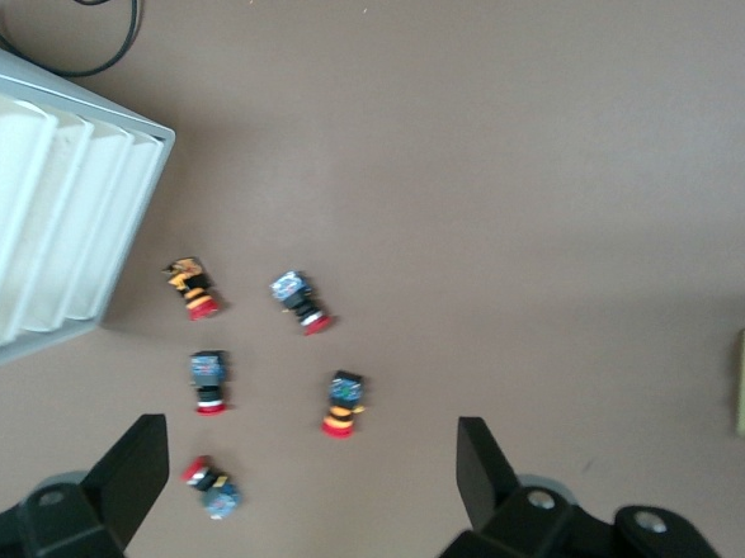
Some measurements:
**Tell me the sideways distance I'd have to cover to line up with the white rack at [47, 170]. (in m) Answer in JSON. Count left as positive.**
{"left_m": 0.257}

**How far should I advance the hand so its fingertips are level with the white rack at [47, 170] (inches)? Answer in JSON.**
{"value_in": 11.4}

